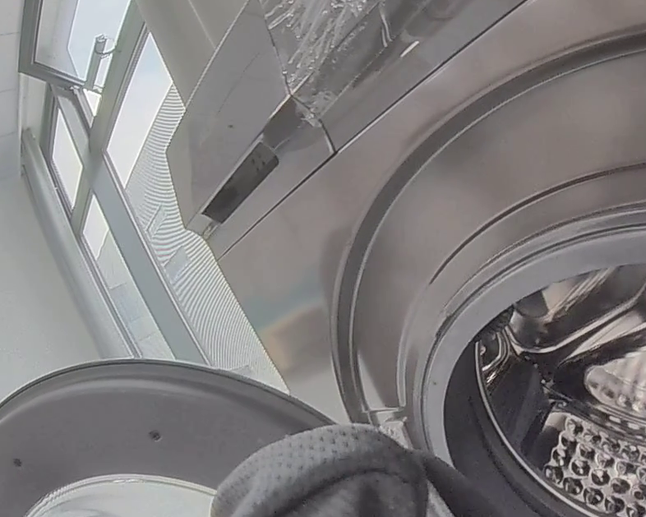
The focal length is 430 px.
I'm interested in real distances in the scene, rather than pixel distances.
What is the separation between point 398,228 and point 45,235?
158.75 inches

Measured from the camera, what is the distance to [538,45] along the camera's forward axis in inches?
5.54

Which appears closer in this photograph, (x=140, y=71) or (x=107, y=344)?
(x=140, y=71)

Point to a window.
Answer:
[90,41]

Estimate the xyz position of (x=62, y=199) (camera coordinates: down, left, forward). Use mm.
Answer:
(-482, 2217, 3329)

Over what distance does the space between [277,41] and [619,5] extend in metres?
0.181

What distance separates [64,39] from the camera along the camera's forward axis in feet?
7.815

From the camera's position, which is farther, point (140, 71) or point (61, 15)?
point (61, 15)

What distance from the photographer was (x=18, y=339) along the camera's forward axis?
3077mm

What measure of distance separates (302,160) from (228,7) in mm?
960

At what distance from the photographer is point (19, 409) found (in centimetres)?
29.3

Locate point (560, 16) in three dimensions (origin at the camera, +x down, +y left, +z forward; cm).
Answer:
(-9.1, -8.7, 13.0)

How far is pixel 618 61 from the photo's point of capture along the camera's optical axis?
0.411ft

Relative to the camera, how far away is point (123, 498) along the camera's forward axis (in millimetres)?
288

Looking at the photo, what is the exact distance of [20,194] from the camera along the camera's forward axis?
11.277 feet

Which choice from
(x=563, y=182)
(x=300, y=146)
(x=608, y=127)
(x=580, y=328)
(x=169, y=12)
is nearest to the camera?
(x=608, y=127)

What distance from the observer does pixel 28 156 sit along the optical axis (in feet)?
10.619

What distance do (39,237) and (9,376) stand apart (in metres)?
1.204
